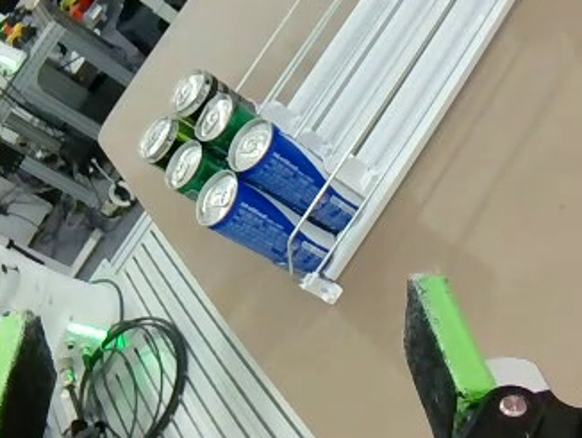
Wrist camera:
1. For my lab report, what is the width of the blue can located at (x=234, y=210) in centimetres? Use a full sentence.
The width across the blue can located at (x=234, y=210) works out to 4.9 cm.
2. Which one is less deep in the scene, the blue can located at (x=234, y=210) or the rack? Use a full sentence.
Of the blue can located at (x=234, y=210) and the rack, the camera is closer to the blue can.
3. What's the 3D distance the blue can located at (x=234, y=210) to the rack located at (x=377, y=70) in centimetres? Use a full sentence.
A string stretched from the blue can located at (x=234, y=210) to the rack located at (x=377, y=70) would measure 25.5 cm.
